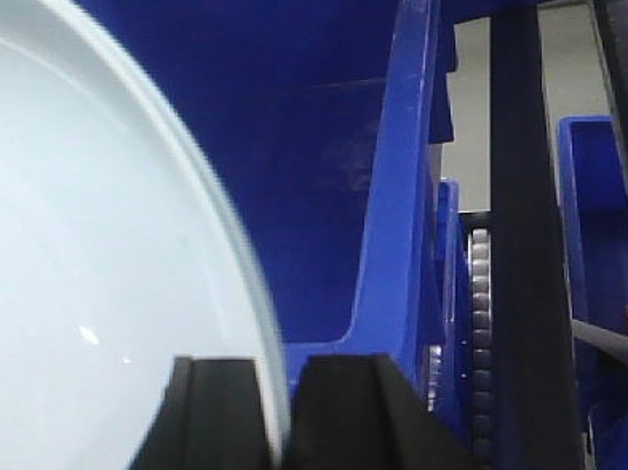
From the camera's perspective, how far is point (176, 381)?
0.346ft

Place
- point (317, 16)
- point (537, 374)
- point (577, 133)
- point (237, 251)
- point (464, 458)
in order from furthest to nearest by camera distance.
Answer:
point (577, 133) → point (317, 16) → point (537, 374) → point (237, 251) → point (464, 458)

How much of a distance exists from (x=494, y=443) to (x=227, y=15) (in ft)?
1.444

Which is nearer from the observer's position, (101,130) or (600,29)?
(101,130)

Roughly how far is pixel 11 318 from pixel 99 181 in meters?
0.033

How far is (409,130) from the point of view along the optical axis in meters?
0.320

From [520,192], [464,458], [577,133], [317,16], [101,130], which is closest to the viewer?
[464,458]

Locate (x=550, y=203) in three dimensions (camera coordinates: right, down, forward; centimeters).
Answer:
(14.2, -1.9, 48.5)

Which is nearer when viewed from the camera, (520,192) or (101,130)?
(101,130)

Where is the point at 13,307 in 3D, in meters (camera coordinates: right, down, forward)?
(-0.057, 0.014, 0.150)

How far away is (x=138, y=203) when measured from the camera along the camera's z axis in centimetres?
13.9

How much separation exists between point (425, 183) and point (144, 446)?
23.3 centimetres

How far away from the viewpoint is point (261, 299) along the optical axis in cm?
11.7

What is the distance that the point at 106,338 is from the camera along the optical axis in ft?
0.473

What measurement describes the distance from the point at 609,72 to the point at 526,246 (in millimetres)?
239

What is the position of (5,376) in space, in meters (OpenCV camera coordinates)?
(-0.058, 0.027, 0.149)

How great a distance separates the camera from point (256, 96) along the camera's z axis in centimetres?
71.3

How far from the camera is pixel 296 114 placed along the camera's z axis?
0.677m

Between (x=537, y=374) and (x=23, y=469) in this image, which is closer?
(x=23, y=469)

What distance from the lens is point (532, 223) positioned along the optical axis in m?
0.476

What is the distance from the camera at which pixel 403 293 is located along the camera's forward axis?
252 millimetres

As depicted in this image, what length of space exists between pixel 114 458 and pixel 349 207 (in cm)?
43.5

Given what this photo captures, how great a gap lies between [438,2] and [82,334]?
337 millimetres
